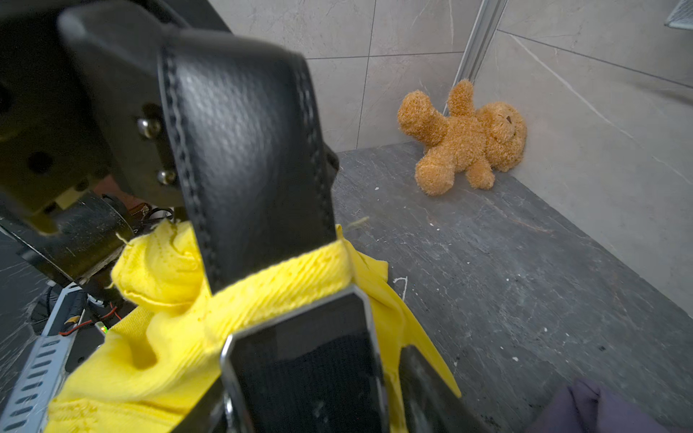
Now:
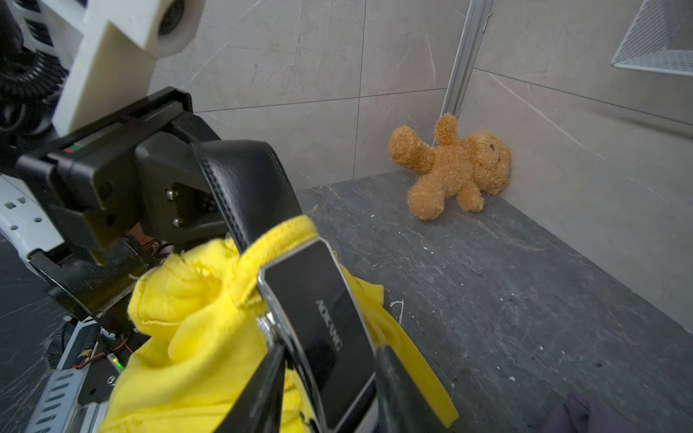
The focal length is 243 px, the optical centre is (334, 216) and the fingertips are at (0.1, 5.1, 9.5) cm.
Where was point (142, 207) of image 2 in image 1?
[106, 146]
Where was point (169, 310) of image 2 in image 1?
[156, 289]
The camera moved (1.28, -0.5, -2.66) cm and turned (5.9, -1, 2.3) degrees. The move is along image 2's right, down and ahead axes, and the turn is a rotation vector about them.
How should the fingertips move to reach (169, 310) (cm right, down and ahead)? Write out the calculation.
In image 1: (156, 289)
Lens distortion: small
Without the rotation = (156, 289) rotated by (-5.9, 1, -2.3) degrees = (159, 323)
Shift in y = 323 - 310 = 13 px
Pixels from centre = 323 - 216 = 107 px
Depth = (focal length × move down - pixels from centre × move ahead) / shift = (243 × (-0.5) - 107 × (-2.66)) / 13 = (-121.5 - (-284.62)) / 13 = 163.12 / 13 = 12.5 cm
Right of the camera ≈ -8.4 cm
Down from the camera ≈ 4.5 cm
From the fingertips = (right, down, depth) - fingertips = (-8.4, 4.5, 12.5) - (0.1, 5.1, 9.5) = (-8.5, -0.6, 3.0) cm
Between the fingers? no
